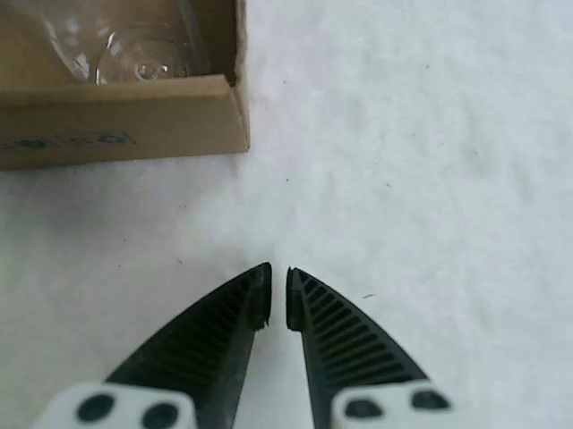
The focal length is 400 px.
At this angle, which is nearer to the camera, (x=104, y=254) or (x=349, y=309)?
(x=349, y=309)

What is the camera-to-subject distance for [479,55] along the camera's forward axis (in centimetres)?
21.0

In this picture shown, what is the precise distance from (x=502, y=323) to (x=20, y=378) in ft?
0.727

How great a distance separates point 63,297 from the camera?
0.184 metres

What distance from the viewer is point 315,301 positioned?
0.387ft

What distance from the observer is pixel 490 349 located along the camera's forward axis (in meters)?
0.189

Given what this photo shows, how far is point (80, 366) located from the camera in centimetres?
18.1

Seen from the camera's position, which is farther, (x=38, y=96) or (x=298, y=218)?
(x=298, y=218)

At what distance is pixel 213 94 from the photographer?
123mm

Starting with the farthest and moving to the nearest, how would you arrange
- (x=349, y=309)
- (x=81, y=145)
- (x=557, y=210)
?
(x=557, y=210)
(x=81, y=145)
(x=349, y=309)

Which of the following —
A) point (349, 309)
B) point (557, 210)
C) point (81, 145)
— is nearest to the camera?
point (349, 309)

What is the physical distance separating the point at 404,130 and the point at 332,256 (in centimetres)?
7.4

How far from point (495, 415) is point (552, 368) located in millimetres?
35

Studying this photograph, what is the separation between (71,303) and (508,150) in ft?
0.729

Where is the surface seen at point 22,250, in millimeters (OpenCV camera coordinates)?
(-125, 17, 186)

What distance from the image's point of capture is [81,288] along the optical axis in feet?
0.608

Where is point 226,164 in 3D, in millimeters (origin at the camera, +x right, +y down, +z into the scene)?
(-33, -25, 197)

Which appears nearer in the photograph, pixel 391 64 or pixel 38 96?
pixel 38 96

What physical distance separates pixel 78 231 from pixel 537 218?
0.220 metres

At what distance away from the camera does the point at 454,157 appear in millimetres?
202

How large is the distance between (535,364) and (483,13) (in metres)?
0.178

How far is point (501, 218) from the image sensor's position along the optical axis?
0.198 meters

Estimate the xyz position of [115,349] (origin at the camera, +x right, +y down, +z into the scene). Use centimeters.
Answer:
(-8.0, 6.1, 18.2)
